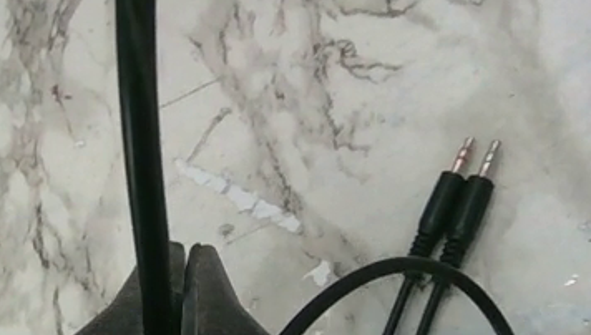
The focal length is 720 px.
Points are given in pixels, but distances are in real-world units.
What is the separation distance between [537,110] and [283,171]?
0.273 ft

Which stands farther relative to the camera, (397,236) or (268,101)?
(268,101)

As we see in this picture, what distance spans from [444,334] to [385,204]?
0.147 feet

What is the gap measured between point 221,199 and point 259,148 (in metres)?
0.023

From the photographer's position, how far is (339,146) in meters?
0.248

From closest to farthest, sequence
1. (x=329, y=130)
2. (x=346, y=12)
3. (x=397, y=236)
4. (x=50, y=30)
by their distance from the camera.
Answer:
1. (x=397, y=236)
2. (x=329, y=130)
3. (x=346, y=12)
4. (x=50, y=30)

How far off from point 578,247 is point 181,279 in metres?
0.131

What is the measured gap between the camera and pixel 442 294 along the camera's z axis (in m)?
0.212

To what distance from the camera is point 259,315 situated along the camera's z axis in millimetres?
229

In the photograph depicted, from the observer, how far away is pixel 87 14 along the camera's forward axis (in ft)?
1.087

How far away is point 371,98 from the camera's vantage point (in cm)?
25.3

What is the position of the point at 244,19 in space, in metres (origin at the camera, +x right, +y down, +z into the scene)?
(-0.021, -0.060, 0.292)

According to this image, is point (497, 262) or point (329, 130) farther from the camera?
point (329, 130)

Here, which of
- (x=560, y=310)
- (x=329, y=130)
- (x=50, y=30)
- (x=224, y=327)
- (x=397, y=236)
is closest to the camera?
(x=224, y=327)

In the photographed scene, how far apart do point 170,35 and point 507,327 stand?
181 mm

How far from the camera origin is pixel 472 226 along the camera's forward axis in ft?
0.710

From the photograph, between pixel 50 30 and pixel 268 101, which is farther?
pixel 50 30

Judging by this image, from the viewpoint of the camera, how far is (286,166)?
0.828 ft

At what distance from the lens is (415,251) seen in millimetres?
220

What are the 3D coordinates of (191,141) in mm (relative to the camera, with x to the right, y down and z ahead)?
(-40, -10, 272)

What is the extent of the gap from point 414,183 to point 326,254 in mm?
36

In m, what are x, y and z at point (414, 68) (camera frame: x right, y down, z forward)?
(0.040, -0.034, 0.253)

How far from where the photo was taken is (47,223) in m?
0.279
